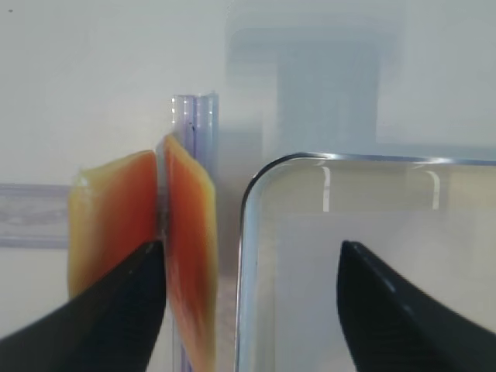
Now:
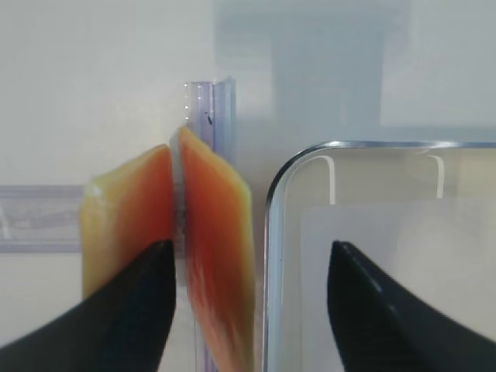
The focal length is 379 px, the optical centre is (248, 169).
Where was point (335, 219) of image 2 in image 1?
[306, 226]
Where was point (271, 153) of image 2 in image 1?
[249, 162]
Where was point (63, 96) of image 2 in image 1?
[60, 103]
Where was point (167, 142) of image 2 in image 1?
[154, 149]
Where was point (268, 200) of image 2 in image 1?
[243, 204]
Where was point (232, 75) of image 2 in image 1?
[216, 90]
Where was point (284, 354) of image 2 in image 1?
[256, 353]
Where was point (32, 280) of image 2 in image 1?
[20, 274]
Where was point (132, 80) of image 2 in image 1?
[123, 91]
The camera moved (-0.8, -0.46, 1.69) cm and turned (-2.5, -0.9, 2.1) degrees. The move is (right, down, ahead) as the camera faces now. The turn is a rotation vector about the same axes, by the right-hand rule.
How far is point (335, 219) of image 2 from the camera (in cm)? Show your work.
In image 1: (306, 226)
Lens distortion: small
Corrected for the turn = (306, 226) rotated by (2.5, 0.9, -2.1) degrees = (314, 207)
Disparity in x = 314 − 335 = -21 px
Pixels from centre = 314 − 248 = 66 px
Depth = (focal length × move right − pixels from centre × move ahead) / disparity = (379 × (-0.8) − 66 × 1.69) / (-21) = (-303.2 − 111.54) / (-21) = -414.74 / (-21) = 19.7 cm
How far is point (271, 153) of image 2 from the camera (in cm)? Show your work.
In image 1: (249, 162)
Lens distortion: small
Corrected for the turn = (249, 162) rotated by (2.5, 0.9, -2.1) degrees = (254, 145)
Disparity in x = 254 − 271 = -17 px
Pixels from centre = 254 − 248 = 6 px
Depth = (focal length × move right − pixels from centre × move ahead) / disparity = (379 × (-0.8) − 6 × 1.69) / (-17) = (-303.2 − 10.14) / (-17) = -313.34 / (-17) = 18.4 cm
